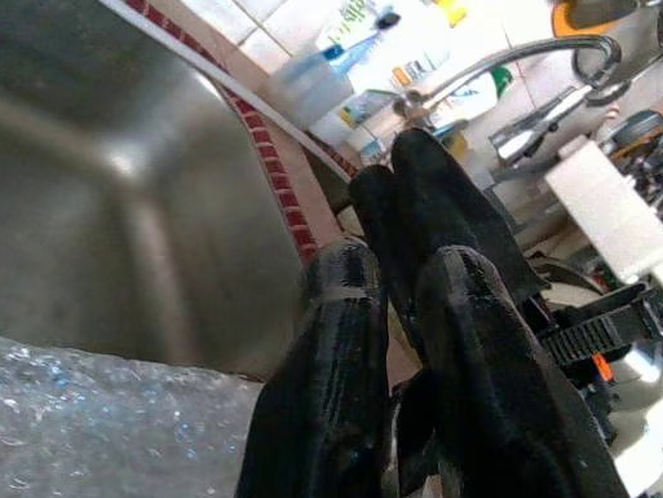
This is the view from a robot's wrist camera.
Less than 900 millimeters between the lens and the point at (x=269, y=211)? Answer: yes
Less than 70 millimeters between the lens and the point at (x=433, y=146)? Answer: no
Less than 71 millimeters between the lens and the point at (x=14, y=476)? Answer: no
